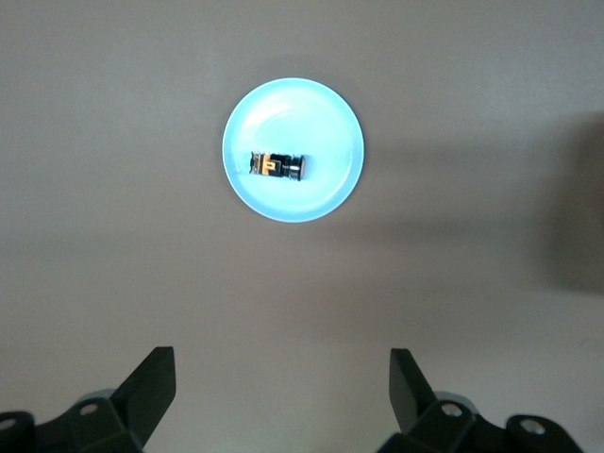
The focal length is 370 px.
Question: Width of the blue plate please. Report lengths in millimetres.
Answer: Around 184 mm across.

Question: Camera distance of the blue plate? Report lengths in millimetres.
Answer: I'd say 482 mm.

